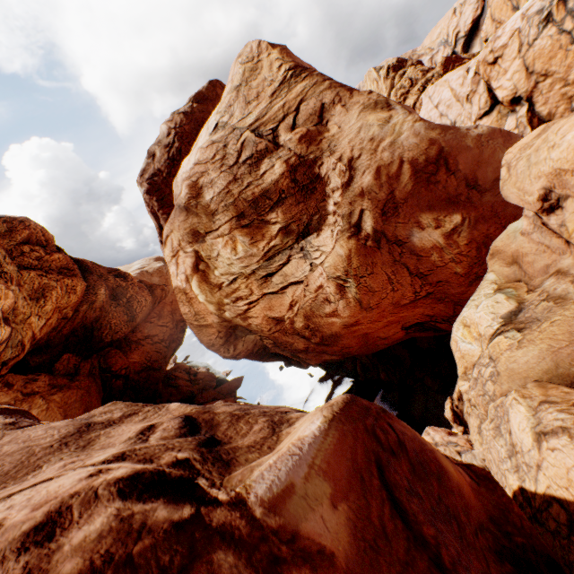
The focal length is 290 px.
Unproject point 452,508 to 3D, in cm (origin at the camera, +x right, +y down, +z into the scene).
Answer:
(288, 386, 499)

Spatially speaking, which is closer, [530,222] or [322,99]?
[530,222]

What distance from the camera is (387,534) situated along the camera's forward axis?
3.18m

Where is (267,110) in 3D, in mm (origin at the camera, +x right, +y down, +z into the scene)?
(-1554, -14200, 23125)

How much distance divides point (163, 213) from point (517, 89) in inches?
1784

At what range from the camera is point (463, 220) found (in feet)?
55.7

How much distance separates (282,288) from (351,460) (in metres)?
16.6

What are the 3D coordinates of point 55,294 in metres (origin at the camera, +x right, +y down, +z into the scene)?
(-20.78, 0.68, 25.72)

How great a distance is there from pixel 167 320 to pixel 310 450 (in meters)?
41.7

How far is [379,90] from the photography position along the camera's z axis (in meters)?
68.8

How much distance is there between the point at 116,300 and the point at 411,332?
31.3 meters

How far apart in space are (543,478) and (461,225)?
546 inches

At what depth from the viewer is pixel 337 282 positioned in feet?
60.2

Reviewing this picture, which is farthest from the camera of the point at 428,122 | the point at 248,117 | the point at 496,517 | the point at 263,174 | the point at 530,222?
the point at 248,117

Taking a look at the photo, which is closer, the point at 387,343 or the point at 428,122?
the point at 428,122

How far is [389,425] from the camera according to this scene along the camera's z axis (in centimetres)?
508

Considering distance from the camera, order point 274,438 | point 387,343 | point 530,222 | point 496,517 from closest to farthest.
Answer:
point 274,438
point 496,517
point 530,222
point 387,343

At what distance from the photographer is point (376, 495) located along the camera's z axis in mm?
3529

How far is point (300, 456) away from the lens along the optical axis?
348 centimetres

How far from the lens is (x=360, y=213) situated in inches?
729

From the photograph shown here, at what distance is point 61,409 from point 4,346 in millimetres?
9121

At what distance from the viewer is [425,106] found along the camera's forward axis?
52.9 metres

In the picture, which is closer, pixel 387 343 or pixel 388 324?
pixel 388 324
